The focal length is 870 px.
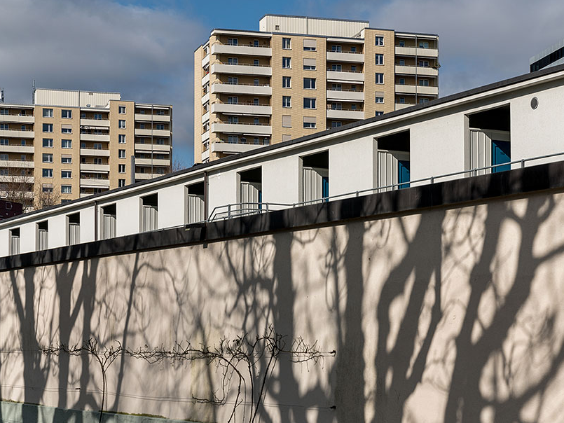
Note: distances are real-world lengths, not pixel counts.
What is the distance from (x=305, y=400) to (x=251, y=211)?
1176cm

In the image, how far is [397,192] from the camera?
895 cm

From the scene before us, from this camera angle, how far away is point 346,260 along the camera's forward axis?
9.72 metres

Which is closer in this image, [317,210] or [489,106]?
[317,210]

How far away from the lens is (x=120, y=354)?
45.2 feet

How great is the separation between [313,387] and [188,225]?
371 cm

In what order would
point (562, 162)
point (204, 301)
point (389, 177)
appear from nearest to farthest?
point (562, 162) < point (204, 301) < point (389, 177)

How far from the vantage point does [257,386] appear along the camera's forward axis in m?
10.9

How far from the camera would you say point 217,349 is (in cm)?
1167

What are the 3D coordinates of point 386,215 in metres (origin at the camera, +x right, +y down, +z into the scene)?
(1.11, 0.04, 9.18)

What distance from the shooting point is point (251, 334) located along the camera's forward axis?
11.1 meters

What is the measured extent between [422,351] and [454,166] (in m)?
8.05

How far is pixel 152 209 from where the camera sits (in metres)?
26.9

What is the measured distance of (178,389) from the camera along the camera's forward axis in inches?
489

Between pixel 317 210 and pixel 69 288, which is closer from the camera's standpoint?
pixel 317 210

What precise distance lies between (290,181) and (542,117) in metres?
7.31

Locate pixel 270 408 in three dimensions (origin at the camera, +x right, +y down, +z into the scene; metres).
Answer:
(-0.14, 2.40, 10.59)

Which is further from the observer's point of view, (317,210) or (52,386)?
(52,386)

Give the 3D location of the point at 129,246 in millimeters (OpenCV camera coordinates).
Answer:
(-2392, 543, 13679)

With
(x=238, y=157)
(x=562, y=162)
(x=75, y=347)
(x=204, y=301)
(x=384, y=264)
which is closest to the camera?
(x=562, y=162)

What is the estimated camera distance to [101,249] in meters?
14.5

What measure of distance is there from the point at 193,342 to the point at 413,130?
7003mm

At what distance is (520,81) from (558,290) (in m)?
8.10
